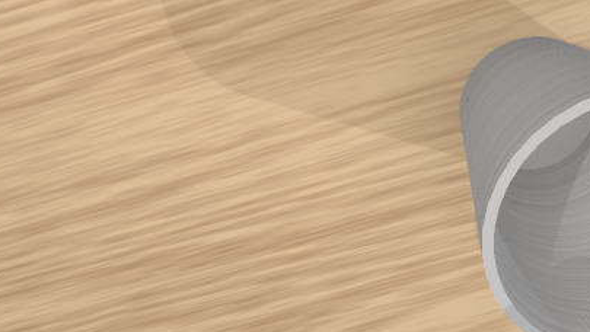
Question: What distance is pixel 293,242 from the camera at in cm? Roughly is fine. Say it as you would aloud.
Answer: thirty centimetres

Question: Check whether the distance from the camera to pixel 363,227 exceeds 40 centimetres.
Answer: nope

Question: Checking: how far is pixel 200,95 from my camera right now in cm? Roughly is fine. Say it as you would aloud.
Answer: twenty-eight centimetres

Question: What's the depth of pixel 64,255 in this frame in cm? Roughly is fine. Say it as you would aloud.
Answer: thirty-one centimetres

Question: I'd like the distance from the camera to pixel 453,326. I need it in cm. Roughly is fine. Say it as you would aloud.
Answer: thirty-two centimetres

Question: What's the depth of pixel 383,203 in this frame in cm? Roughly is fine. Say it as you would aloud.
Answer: thirty centimetres

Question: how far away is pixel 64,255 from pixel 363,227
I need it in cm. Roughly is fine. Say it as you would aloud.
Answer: twelve centimetres

